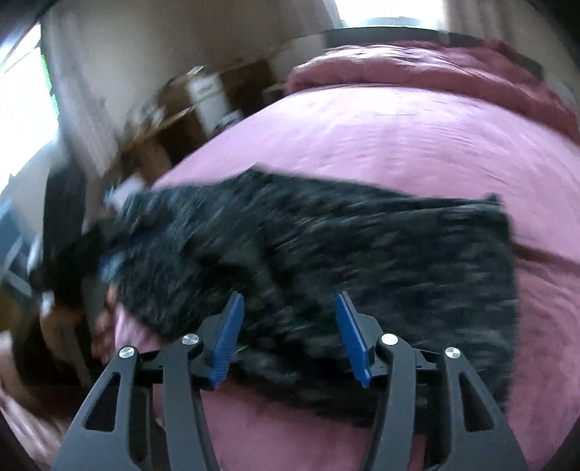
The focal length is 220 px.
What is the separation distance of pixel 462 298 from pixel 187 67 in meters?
2.513

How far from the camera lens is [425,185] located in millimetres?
237

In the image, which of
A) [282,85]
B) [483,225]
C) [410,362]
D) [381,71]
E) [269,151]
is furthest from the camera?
[282,85]

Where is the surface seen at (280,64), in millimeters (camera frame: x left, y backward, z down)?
(103, -1632, -1702)

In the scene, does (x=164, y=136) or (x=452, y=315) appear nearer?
(x=452, y=315)

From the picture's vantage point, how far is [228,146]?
52.6 centimetres

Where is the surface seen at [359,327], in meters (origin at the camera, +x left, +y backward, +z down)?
(-0.028, -0.085, 0.033)

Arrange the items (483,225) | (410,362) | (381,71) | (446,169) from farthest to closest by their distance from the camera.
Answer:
(381,71), (446,169), (483,225), (410,362)

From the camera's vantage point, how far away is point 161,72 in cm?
132.1

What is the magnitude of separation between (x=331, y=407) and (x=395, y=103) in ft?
2.346

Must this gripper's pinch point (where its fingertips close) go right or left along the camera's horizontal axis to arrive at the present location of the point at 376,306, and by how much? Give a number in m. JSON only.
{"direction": "right", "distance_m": 0.059}

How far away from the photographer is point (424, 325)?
128 millimetres

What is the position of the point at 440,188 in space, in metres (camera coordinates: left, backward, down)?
(-0.183, -0.226, -0.069)

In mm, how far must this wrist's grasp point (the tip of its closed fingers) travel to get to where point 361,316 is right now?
48

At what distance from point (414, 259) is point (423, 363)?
0.116 m

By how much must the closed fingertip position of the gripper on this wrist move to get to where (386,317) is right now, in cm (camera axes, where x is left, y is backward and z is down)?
(-6.5, -1.2, 1.3)

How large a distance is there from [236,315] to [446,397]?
9.4 centimetres

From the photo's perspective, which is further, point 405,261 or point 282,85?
point 282,85

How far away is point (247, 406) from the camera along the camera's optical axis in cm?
13.1

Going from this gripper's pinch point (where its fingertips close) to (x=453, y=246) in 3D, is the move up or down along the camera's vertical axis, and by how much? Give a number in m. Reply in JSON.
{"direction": "up", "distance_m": 0.035}

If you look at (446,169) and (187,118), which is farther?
(187,118)

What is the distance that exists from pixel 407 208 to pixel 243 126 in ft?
2.059

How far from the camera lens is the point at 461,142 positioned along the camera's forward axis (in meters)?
0.298

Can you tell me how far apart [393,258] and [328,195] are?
10.0cm

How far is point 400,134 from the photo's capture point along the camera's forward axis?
1.166ft

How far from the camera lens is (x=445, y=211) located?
17.6 cm

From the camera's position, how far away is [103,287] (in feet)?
0.630
